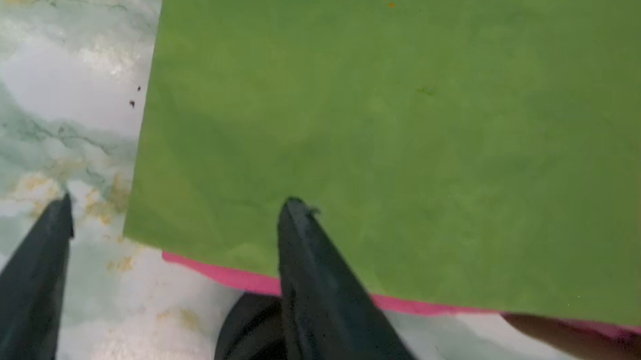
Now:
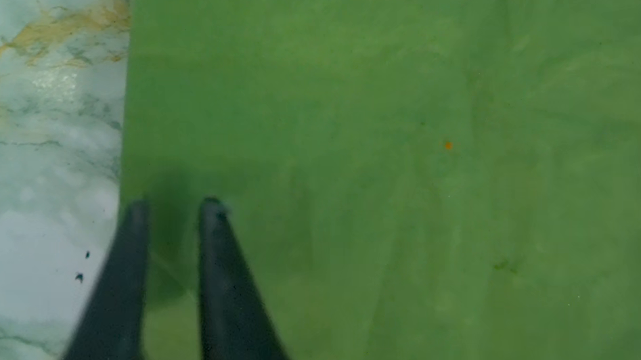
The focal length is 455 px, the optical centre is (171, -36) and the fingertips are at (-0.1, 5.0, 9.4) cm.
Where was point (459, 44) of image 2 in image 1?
out of view
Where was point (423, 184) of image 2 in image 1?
[369, 27]
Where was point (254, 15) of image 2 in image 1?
out of view
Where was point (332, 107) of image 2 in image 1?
out of view
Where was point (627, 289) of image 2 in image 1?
[519, 126]
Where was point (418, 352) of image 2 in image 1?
[352, 132]
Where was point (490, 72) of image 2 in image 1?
out of view
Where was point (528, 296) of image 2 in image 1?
[439, 113]
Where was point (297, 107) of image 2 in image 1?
out of view
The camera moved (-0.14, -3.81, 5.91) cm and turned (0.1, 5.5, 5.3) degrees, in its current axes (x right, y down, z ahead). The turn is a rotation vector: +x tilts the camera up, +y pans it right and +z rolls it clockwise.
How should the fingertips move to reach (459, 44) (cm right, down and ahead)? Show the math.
Same point in image 1: out of view, so can't triangulate
Depth by eye: about 11.9 cm
Right of the camera = (x - centre x) * depth / focal length = (459 - 171) * 11.9 / 455 = 7.5 cm
Down from the camera = (y - centre y) * depth / focal length = (44 - (-36)) * 11.9 / 455 = 2.1 cm
Offset = (right, down, depth) - fingertips = (7.5, 2.1, 11.9) - (-0.1, 5.0, 9.4) = (7.6, -2.9, 2.5) cm
If I closed now, would that point be between the fingertips? no
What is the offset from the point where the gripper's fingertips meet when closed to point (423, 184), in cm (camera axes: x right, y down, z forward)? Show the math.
Same point in image 1: (369, 27)
Lens distortion: small
Without the rotation = (369, 27) rotated by (-0.1, -5.5, -5.3) degrees = (324, 10)
Parallax in y = 10 - 184 = -174 px
Pixels from centre = 10 - (-36) = 46 px
Depth = (focal length * move down - pixels from centre * move ahead) / parallax = (455 * (-3.81) - 46 * 5.91) / (-174) = (-1733.55 - 271.86) / (-174) = -2005.41 / (-174) = 11.5 cm
Right of the camera: about 6.3 cm
Down from the camera: about 5.2 cm
Offset = (right, down, depth) - fingertips = (6.3, 5.2, 11.5) - (-0.1, 5.0, 9.4) = (6.4, 0.2, 2.1) cm
If I closed now, would that point be between the fingertips? no
